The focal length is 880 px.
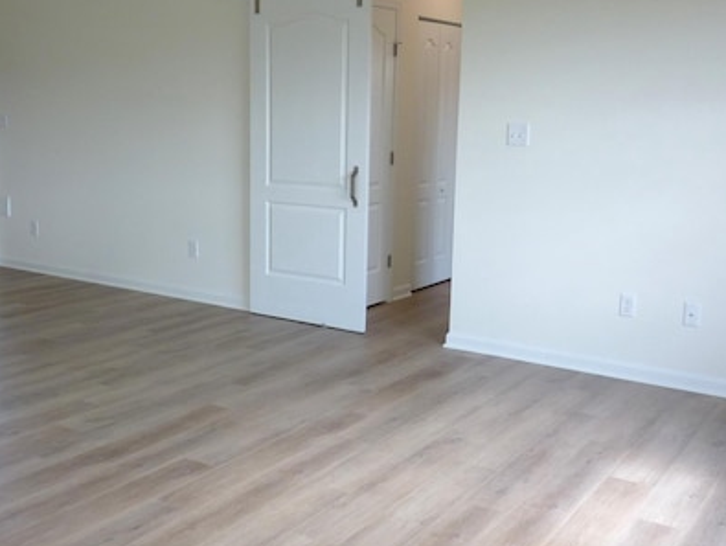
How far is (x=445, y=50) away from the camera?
6784 millimetres

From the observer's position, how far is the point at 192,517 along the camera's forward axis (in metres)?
3.01

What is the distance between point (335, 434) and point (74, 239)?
3.96 meters

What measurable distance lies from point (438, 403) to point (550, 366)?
0.93 m

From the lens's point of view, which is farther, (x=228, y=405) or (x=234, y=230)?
(x=234, y=230)

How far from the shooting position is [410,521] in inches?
120

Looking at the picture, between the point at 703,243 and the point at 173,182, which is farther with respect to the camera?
the point at 173,182

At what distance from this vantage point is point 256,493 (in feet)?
10.5

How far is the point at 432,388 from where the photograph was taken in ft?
14.7

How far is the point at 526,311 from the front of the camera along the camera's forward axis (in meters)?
4.99

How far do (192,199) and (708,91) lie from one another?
347 cm

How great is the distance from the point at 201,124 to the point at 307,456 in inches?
127

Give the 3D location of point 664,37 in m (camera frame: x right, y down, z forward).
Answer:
(1.46, -1.14, 4.40)

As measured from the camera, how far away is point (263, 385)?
4489mm

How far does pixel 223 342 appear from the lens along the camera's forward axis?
526 cm

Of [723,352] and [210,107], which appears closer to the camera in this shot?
[723,352]

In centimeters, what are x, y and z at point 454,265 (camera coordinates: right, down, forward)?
(53, -4, 516)

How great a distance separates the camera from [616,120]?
457 centimetres

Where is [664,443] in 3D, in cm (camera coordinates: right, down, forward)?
(128, 73, 384)

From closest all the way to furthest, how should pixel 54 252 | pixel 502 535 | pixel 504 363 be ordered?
pixel 502 535, pixel 504 363, pixel 54 252

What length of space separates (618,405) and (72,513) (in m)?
2.59

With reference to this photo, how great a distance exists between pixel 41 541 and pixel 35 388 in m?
1.66

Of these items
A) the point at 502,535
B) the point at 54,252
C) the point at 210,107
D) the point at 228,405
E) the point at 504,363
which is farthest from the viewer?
the point at 54,252
